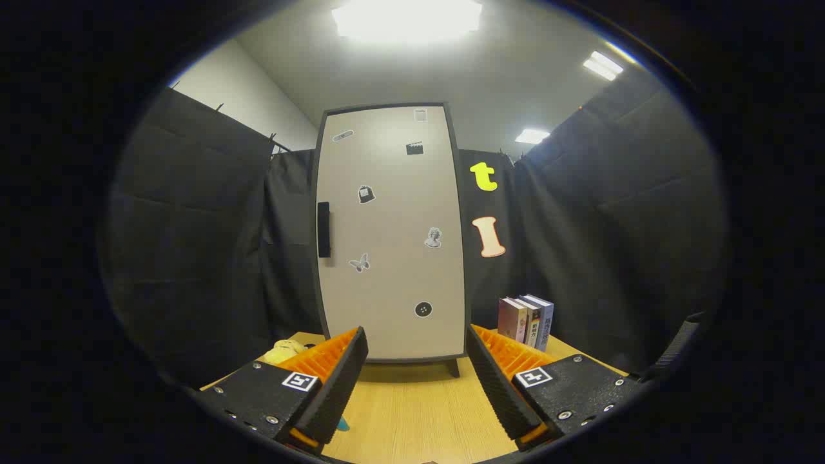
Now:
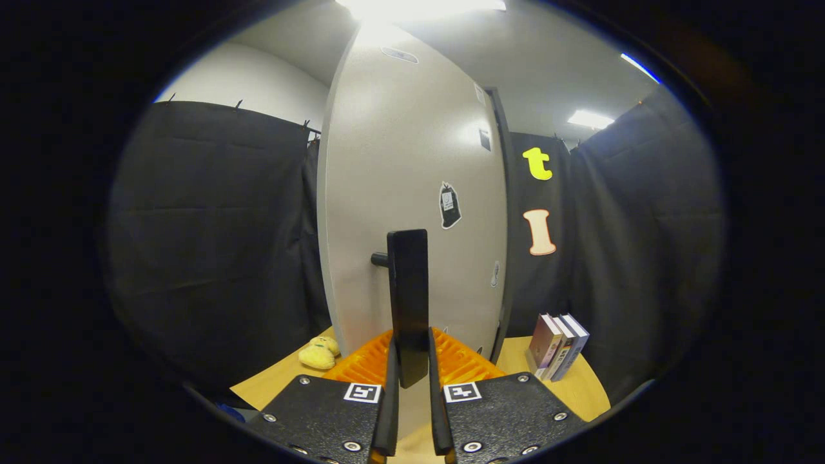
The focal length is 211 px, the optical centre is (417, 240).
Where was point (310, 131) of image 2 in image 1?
[275, 145]
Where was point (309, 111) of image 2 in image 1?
[274, 124]
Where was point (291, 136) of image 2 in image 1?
[258, 147]
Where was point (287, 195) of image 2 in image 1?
[252, 200]
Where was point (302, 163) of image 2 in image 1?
[265, 175]
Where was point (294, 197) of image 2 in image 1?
[257, 203]
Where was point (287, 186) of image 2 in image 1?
[252, 192]
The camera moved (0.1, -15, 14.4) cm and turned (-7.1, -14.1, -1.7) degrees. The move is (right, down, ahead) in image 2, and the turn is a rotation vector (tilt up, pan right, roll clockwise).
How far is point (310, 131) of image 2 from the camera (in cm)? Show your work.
In image 1: (275, 145)
Lens distortion: too large to triangulate
Estimated depth ~ 125.0 cm
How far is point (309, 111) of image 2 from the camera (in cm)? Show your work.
In image 1: (274, 124)
Lens distortion: too large to triangulate
Estimated depth ~ 138.6 cm
